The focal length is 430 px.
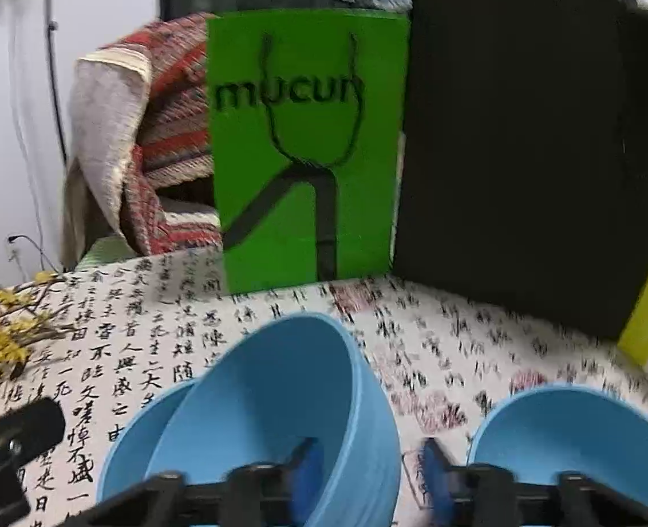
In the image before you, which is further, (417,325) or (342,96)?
(417,325)

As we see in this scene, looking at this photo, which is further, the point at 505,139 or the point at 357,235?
the point at 357,235

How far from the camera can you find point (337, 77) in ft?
1.160

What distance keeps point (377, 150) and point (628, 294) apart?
0.284m

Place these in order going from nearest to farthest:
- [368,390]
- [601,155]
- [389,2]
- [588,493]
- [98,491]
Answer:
[588,493] → [368,390] → [98,491] → [601,155] → [389,2]

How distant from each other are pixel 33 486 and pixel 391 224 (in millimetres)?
419

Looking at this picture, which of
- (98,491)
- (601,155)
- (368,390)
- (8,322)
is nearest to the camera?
(368,390)

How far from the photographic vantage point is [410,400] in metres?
0.320

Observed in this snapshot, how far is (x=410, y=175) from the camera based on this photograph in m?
0.408

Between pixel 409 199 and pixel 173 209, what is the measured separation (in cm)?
71.8

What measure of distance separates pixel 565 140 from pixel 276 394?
312 mm

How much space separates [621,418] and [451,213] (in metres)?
0.251

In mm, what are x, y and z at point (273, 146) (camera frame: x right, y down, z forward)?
(-47, -107, 377)

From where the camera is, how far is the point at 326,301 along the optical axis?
0.437 metres

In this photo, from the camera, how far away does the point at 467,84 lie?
1.121ft

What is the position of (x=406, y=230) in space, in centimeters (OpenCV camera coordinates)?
(8.5, -3.5, 44.0)

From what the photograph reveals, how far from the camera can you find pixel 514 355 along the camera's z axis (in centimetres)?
36.3

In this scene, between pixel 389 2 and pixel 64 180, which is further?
pixel 389 2

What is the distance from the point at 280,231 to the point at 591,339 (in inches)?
13.49

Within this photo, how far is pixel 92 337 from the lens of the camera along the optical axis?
1.293ft

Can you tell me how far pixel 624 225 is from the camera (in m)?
0.318

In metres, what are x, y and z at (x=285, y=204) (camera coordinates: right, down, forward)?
(-0.037, -0.058, 0.411)

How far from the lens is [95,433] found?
0.953 ft
